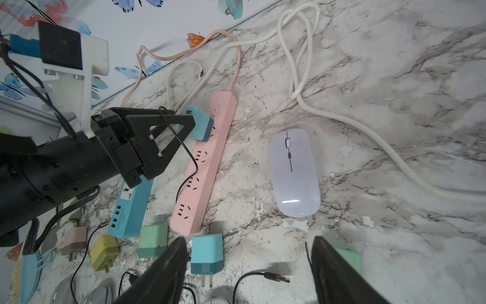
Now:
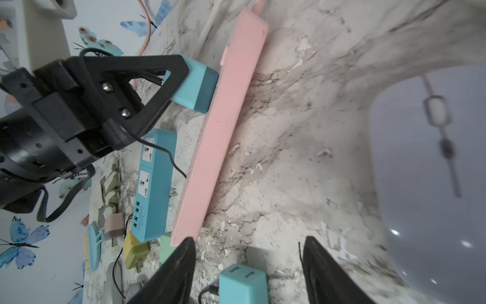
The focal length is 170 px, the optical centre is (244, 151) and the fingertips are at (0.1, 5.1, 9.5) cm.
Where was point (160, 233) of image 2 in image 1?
[137, 231]
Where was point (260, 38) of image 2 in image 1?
[235, 105]
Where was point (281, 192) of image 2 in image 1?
[233, 185]
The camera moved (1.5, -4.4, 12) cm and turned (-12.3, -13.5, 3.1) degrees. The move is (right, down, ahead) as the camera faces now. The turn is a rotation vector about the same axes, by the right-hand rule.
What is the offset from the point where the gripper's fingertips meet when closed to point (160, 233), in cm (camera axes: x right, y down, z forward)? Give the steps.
Match in image 1: (137, 231)
Lens distortion: small
With the camera's turn undone = (137, 231) rotated by (12.3, 13.5, -3.1) degrees = (194, 188)
Parallax in y = 188 - 233 = -45 px
Pixels from centre = 188 - 151 = 37 px
Depth = (focal length * move down - pixels from centre * move ahead) / parallax = (170 * (-4.4) - 37 * 12) / (-45) = (-748 - 444) / (-45) = -1192 / (-45) = 26.5 cm
Right of the camera ≈ -13.0 cm
Down from the camera ≈ 12.0 cm
Offset = (right, down, depth) - fingertips = (-13.0, 12.0, 26.5) - (0.1, 5.1, 9.5) = (-13.1, 6.9, 17.0) cm
Between the fingers? no
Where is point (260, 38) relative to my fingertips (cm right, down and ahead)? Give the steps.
Match in image 1: (235, 105)
Lens distortion: small, but non-square pixels can throw off triangulation
Depth ≈ 15.3 cm
Right of the camera ≈ 1.5 cm
Down from the camera ≈ -9.4 cm
Offset = (right, down, depth) - fingertips = (1.5, -9.4, 15.3) - (0.1, 5.1, 9.5) = (1.4, -14.5, 5.8) cm
Between the fingers? no
